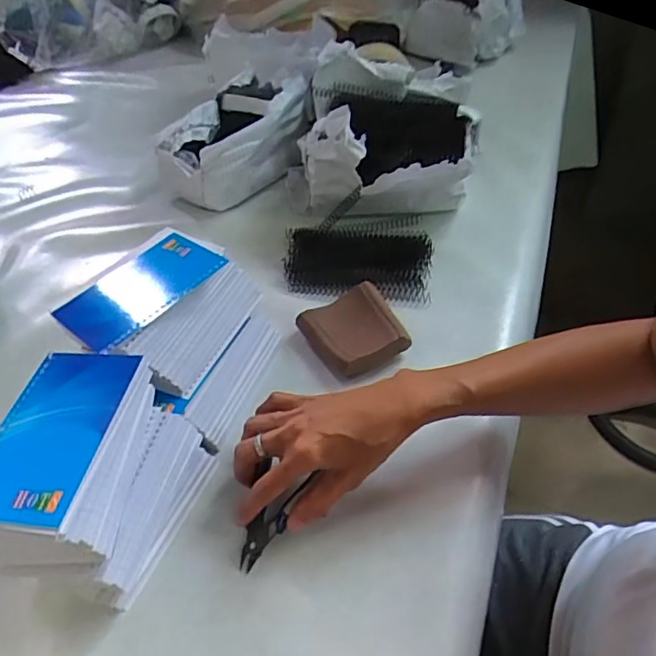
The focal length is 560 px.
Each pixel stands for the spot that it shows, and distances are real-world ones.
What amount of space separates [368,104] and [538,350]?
0.413 metres

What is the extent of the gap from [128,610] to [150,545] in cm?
4.5

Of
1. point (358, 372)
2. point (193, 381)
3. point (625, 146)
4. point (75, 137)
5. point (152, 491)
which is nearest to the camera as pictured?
point (152, 491)

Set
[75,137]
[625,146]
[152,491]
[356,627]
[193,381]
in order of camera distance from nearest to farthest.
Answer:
[356,627], [152,491], [193,381], [75,137], [625,146]

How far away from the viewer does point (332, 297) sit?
2.009 ft

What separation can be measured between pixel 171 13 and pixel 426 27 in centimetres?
50.6

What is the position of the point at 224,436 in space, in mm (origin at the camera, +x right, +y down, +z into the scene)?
(-90, 95, 489)

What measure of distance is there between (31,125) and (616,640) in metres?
1.057

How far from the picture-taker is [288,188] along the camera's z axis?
773 millimetres

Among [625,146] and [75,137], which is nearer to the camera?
[75,137]

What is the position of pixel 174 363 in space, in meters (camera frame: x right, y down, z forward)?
(-0.126, 0.029, 0.458)

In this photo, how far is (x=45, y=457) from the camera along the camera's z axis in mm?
358

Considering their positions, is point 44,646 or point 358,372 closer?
point 44,646

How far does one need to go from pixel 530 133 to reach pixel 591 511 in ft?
3.129

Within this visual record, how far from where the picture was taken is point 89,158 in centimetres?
87.6

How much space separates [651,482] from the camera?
1375 mm

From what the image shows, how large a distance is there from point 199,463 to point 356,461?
0.478ft

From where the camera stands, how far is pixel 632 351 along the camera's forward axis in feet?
1.408

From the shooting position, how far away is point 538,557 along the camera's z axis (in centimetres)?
53.5

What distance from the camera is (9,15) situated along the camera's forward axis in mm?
914

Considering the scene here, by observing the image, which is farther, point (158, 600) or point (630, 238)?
point (630, 238)

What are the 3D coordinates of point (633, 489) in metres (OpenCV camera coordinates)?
(0.752, 0.396, 1.379)

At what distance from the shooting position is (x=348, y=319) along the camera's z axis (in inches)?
21.76
